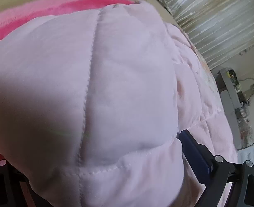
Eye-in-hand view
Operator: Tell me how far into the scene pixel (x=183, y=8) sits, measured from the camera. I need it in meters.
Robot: 1.68 meters
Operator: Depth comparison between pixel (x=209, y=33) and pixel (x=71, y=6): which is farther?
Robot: pixel (x=209, y=33)
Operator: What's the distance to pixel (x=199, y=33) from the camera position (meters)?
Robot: 1.88 meters
